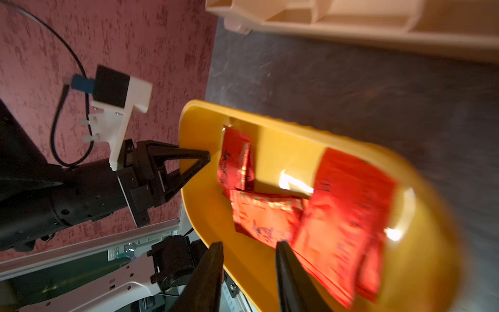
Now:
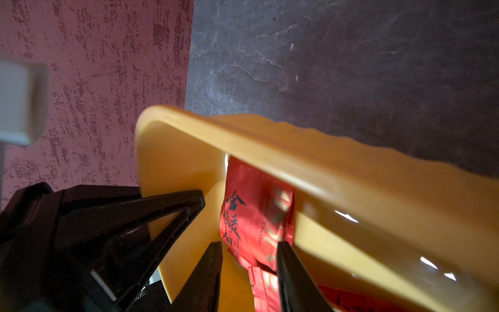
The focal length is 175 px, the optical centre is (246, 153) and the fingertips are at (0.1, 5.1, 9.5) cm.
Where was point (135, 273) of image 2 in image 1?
[172, 184]
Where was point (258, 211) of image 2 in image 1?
[236, 157]
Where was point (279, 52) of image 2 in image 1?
[262, 77]
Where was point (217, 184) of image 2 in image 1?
[217, 152]
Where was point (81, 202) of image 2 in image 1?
[153, 145]
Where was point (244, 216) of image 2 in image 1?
[229, 162]
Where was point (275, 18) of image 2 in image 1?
[260, 57]
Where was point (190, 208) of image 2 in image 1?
[202, 160]
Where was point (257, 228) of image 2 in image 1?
[235, 167]
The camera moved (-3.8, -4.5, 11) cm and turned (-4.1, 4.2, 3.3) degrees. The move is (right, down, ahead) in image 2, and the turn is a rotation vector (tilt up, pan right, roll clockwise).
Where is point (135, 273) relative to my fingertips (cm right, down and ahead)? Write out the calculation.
Match in image 1: (172, 184)
Lens distortion: small
Corrected for the turn = (172, 184) rotated by (4.1, -4.2, -3.3) degrees = (159, 177)
Disparity in y = 177 - 273 = -96 px
Pixels from centre = 177 - 153 = 24 px
Depth = (focal length × move down - pixels from centre × move ahead) / disparity = (175 × (-4.5) - 24 × 11) / (-96) = (-787.5 - 264) / (-96) = -1051.5 / (-96) = 11.0 cm
Right of the camera ≈ -7.1 cm
Down from the camera ≈ 7.1 cm
From the fingertips = (right, down, depth) - fingertips = (-7.1, 7.1, 11.0) - (0.1, 5.1, 9.5) = (-7.2, 2.0, 1.5) cm
Would the fingertips close on that exact spot? no
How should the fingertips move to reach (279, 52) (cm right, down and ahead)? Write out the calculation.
Match in image 1: (262, 77)
Lens distortion: small
Corrected for the turn = (262, 77) rotated by (4.1, -4.2, -3.3) degrees = (245, 61)
Disparity in x = 245 - 279 = -34 px
Pixels from centre = 245 - 246 = -1 px
Depth = (focal length × move right - pixels from centre × move ahead) / disparity = (175 × (-3.8) - (-1) × 11) / (-34) = (-665 - (-11)) / (-34) = -654 / (-34) = 19.2 cm
Right of the camera ≈ 3.6 cm
Down from the camera ≈ -10.4 cm
From the fingertips = (right, down, depth) - fingertips = (3.6, -10.4, 19.2) - (0.1, 5.1, 9.5) = (3.5, -15.5, 9.7) cm
Would the fingertips close on that exact spot? no
